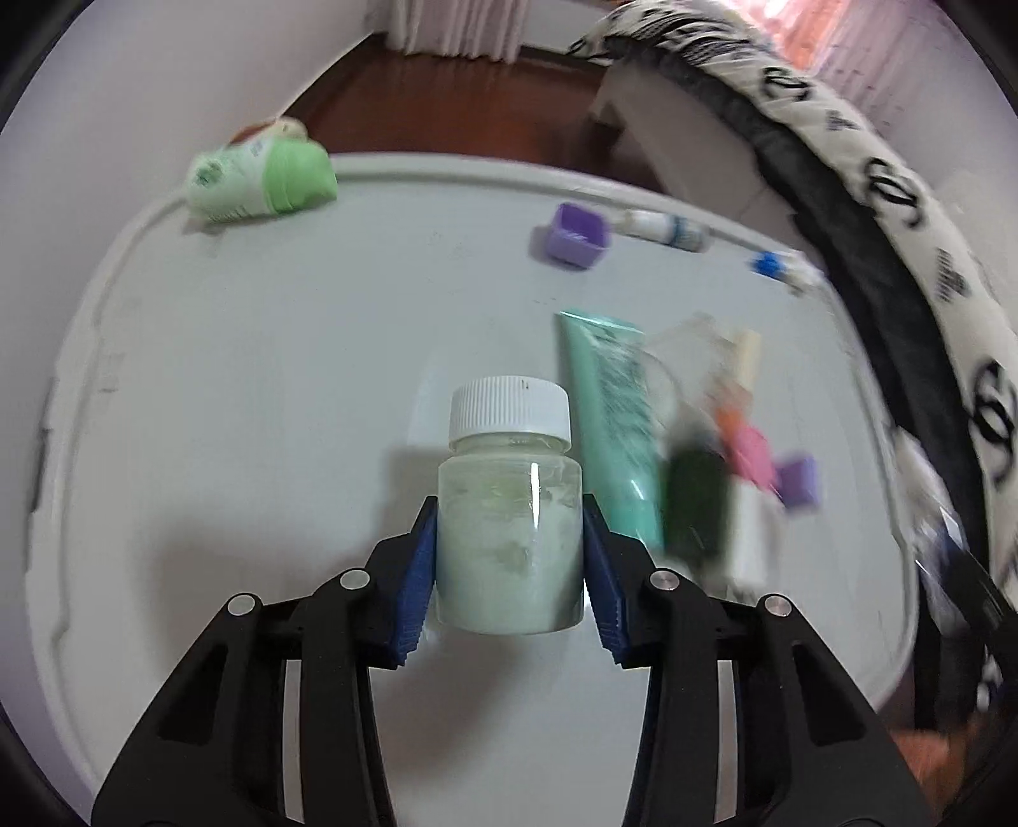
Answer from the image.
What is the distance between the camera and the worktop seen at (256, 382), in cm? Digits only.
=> 14.5
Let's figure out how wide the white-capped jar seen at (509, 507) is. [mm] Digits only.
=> 39
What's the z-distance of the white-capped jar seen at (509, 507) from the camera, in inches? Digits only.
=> 3.7
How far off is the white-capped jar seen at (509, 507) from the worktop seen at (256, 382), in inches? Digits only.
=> 5.1
